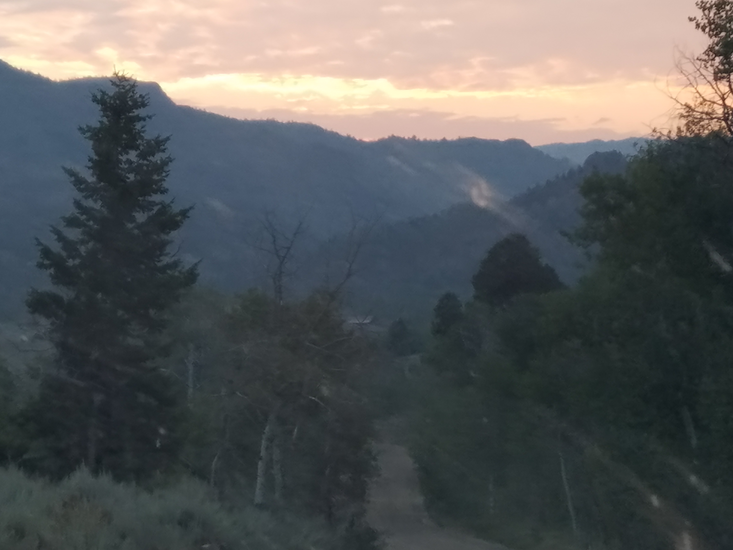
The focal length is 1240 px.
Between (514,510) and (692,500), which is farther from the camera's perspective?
(514,510)

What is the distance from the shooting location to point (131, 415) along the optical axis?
34.7 m

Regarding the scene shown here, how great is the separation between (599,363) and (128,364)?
1447 centimetres

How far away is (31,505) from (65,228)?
2351cm

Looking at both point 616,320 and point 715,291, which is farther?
point 616,320

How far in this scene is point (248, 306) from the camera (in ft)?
120

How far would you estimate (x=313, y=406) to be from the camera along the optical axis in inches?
1437

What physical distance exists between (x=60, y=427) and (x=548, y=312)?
20530 mm

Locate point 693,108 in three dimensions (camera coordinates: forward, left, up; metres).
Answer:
(29.13, -7.52, 3.86)

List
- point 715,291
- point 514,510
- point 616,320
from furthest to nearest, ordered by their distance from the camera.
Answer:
point 514,510 → point 616,320 → point 715,291

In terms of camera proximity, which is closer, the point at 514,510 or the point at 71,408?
the point at 71,408

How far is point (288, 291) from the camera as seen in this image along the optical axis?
118ft

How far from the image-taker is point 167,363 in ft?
191

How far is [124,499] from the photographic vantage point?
19361mm

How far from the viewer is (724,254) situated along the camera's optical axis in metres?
30.5

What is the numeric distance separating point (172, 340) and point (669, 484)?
16115mm

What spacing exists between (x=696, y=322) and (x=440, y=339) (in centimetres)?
4034

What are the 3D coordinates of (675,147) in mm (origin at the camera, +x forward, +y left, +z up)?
(30742, -7499, 3115)

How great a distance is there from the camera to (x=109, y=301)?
34.7m

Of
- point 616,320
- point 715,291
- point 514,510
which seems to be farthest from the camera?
point 514,510

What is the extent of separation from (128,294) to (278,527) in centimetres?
1141

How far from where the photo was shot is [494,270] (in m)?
64.5

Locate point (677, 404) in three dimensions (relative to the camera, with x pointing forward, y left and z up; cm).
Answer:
(3526, -859, -357)
